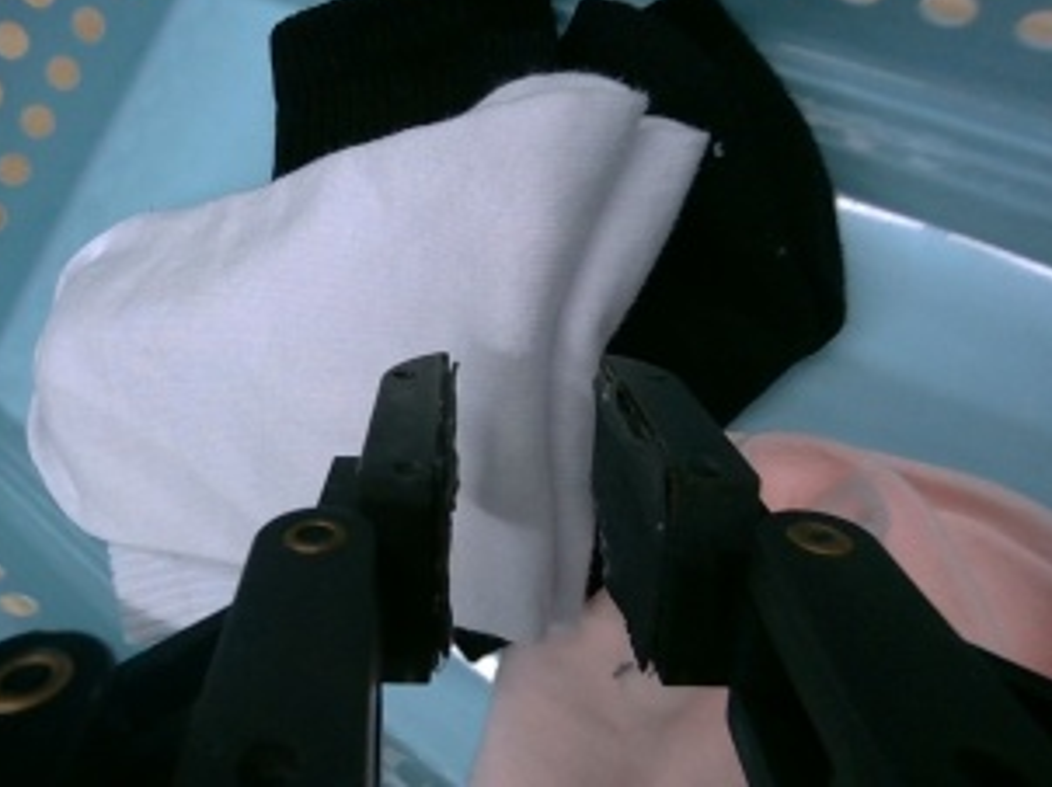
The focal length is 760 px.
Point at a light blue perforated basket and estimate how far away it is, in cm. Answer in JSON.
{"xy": [991, 67], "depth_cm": 13.0}
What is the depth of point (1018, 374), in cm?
13.1
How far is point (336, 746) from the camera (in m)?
0.05
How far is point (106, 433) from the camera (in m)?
0.17
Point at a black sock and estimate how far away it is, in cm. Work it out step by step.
Position in the image: (391, 57)
Edges: (275, 91), (549, 0)
Span in the image = √((549 - 275)² + (91 - 0)²) = 289 px
Physical span ≈ 6.7 cm
Depth = focal length · physical span / span in the image = 760 · 6.7 / 289 = 17.6 cm
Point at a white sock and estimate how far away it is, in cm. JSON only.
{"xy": [242, 304], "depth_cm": 14.6}
